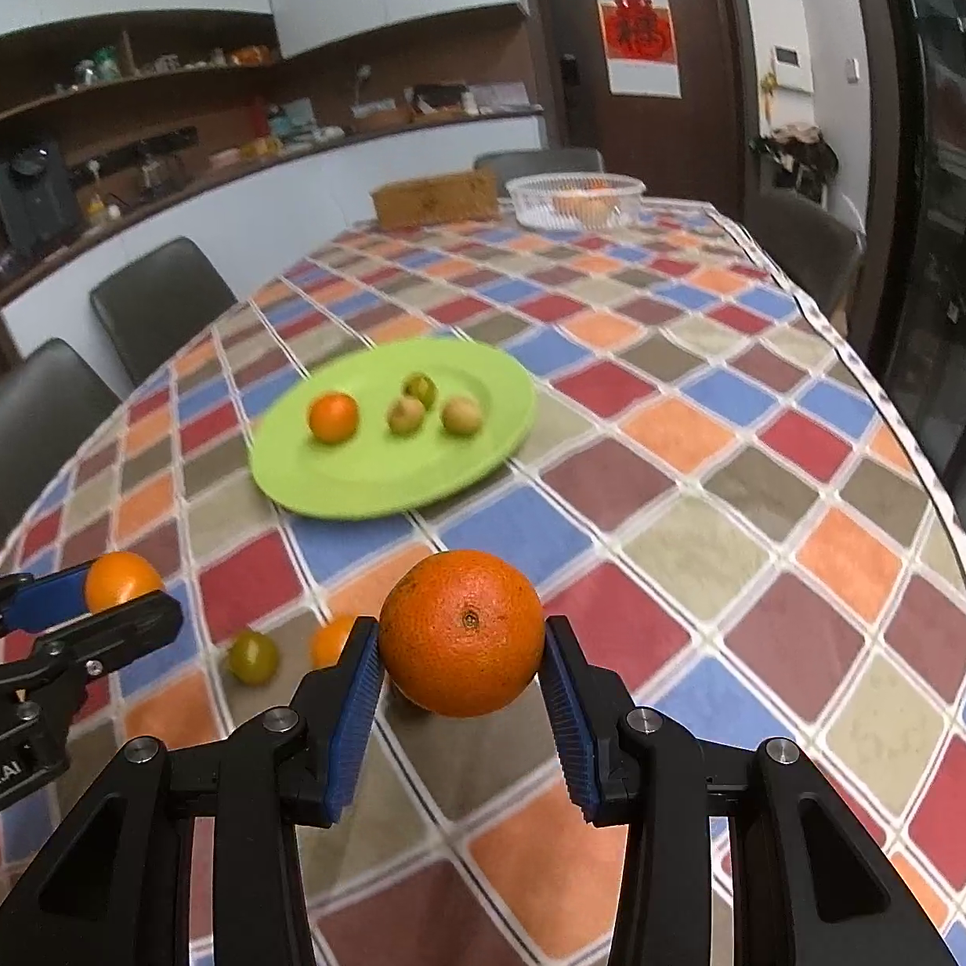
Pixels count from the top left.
### How wide is the larger orange fruit located at (464, 621), for grasping purposes?
about 1.5 inches

### Tell me how far it is between the larger orange fruit located at (464, 621) and the round brown fruit located at (460, 416).
about 9.5 inches

### which of the green fruit located at (251, 656) and the larger orange fruit located at (464, 621) does the camera see from farther away
the green fruit

